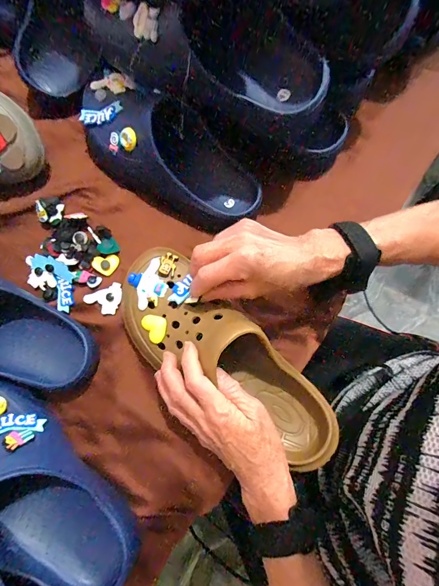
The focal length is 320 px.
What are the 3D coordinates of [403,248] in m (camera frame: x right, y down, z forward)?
(0.177, -0.041, 0.313)

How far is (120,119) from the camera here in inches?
16.43

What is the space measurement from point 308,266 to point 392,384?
0.598 feet

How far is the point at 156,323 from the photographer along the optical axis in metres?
0.346

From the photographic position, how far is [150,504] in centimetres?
34.1

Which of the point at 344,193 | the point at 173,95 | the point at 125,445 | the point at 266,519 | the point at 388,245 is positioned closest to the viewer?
the point at 266,519

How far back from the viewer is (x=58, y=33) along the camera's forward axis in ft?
1.441

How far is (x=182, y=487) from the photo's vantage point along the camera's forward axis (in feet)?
1.138

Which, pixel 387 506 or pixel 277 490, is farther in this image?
pixel 277 490

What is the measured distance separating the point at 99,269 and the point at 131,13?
10.66 inches

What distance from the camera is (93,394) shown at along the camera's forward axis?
1.222 feet

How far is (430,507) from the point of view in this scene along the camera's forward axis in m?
0.181

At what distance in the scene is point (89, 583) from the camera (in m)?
0.294

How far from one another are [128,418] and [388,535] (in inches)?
11.13

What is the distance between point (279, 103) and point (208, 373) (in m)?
0.305

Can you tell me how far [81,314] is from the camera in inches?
15.82

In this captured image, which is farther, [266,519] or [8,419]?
[8,419]

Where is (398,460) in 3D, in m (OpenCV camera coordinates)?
(0.131, 0.123, 0.222)

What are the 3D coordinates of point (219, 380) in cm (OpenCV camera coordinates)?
(0.0, 8.8, 30.9)

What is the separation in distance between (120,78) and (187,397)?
1.313 feet

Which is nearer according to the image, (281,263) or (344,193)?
(281,263)

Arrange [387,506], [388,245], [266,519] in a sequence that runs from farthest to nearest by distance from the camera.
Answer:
[388,245], [266,519], [387,506]

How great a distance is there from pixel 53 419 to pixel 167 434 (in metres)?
0.131
